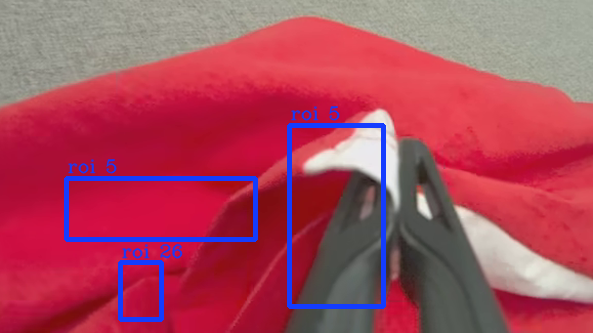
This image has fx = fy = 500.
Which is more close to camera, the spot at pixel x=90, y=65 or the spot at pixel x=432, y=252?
the spot at pixel x=432, y=252
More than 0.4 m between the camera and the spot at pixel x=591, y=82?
no
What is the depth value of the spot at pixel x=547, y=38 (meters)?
0.343 m
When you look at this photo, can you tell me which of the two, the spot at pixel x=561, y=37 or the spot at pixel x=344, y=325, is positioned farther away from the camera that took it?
the spot at pixel x=561, y=37
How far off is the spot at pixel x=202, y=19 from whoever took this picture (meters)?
0.211 m
